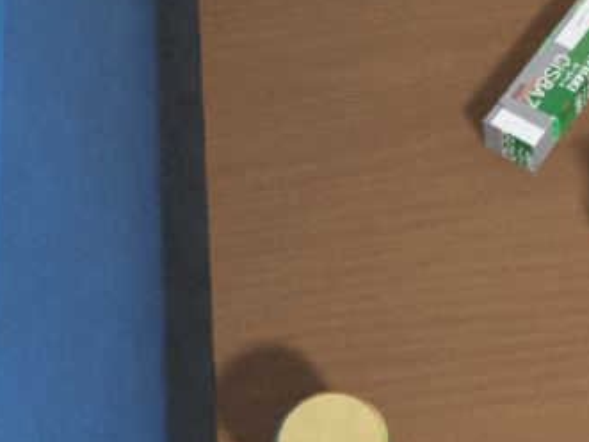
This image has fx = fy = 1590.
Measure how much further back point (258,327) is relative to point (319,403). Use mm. 159 mm
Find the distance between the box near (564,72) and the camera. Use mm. 1213 mm
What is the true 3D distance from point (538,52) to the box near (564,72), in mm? 28 mm
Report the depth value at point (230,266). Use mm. 1219 mm
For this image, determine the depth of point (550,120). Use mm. 1193 mm
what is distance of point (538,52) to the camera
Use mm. 1226 mm
